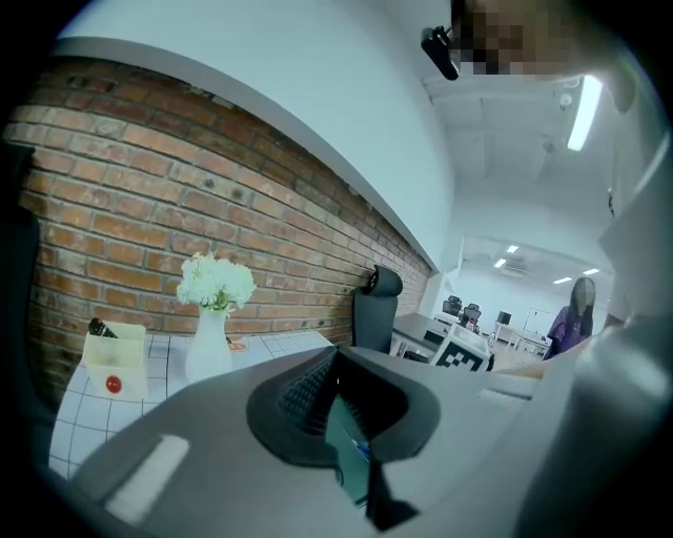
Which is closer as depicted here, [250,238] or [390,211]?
[250,238]

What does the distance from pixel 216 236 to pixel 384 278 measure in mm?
776

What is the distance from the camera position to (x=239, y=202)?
0.400m

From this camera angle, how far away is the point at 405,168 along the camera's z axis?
75.1cm

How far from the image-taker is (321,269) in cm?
68.0

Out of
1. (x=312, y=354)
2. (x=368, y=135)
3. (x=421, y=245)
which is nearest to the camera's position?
(x=312, y=354)

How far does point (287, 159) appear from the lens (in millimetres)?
460

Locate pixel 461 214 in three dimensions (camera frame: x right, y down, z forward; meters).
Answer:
(1.941, -0.833, 2.030)

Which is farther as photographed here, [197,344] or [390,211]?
[390,211]

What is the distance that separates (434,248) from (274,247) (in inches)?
65.03

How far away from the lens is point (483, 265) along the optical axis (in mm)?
4780

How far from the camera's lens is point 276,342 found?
20.91 inches

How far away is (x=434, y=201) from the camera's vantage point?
1.250 metres

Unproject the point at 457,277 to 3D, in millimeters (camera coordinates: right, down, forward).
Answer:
(4731, 377, 5293)

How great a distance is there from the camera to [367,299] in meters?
0.822

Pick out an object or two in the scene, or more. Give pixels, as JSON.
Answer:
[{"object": "pale yellow box", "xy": [114, 363]}]

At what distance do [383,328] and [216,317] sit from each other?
0.913 meters

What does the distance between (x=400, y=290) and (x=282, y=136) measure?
1030 millimetres
